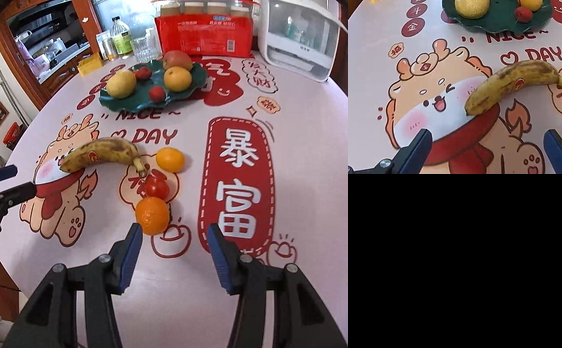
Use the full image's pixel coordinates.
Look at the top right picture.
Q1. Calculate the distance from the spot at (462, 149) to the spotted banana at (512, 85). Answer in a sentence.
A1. It's about 10.2 centimetres.

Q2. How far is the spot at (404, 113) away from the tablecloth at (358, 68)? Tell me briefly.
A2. Estimated: 17.2 centimetres.

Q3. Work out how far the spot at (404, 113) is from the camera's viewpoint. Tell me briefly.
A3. Roughly 22.5 centimetres from the viewpoint.

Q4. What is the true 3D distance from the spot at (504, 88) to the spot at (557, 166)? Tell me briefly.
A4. Estimated: 12.1 centimetres.

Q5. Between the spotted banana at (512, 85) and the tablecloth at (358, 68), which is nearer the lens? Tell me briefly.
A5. The spotted banana, it seems.

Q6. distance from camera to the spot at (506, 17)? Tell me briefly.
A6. Approximately 28.1 centimetres.

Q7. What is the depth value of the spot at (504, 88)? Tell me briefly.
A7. Roughly 18.5 centimetres from the viewpoint.

